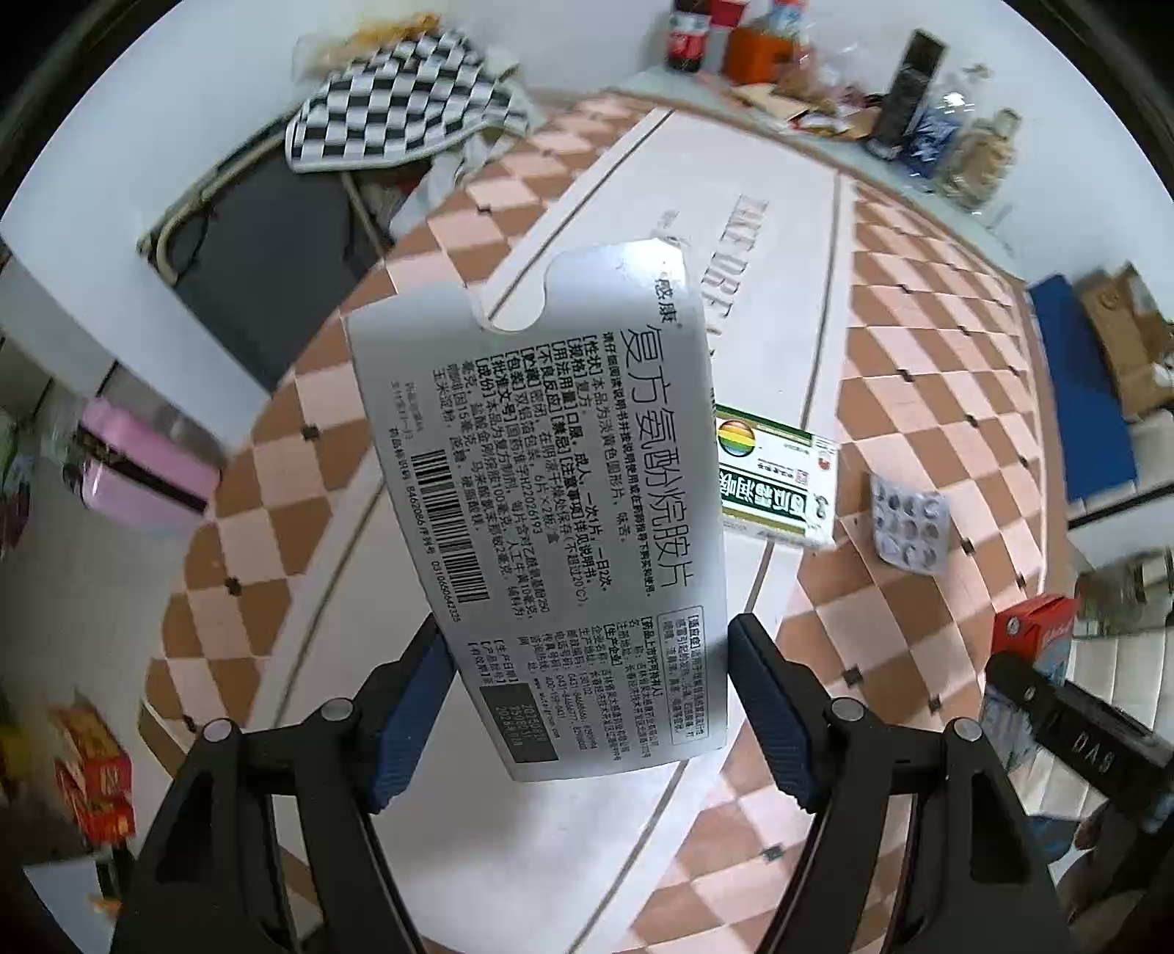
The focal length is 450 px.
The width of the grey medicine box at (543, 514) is 61 mm.
